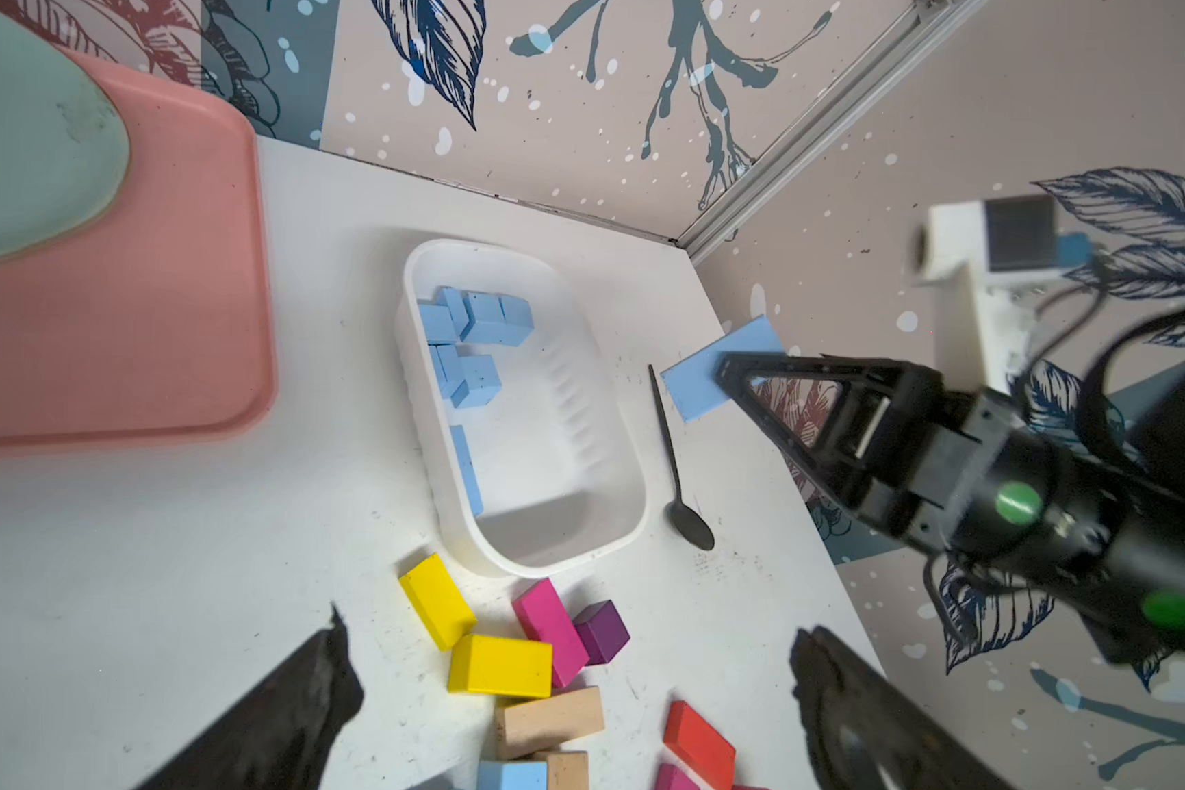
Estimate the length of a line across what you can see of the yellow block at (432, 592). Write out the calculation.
Actual size ≈ 5.0 cm
Edges: (417, 566), (460, 639)
Size in pixels = √((460 - 417)² + (639 - 566)²) = 85 px
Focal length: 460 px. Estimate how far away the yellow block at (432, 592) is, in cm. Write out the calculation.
Depth = focal length × actual size / size in pixels = 460 × 5.0 / 85 = 27.1 cm
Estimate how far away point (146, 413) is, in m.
0.26
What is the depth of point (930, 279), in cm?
21.0
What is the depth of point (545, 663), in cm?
29.4
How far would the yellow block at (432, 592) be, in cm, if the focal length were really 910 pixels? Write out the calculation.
Depth = focal length × actual size / size in pixels = 910 × 5.0 / 85 = 53.5 cm
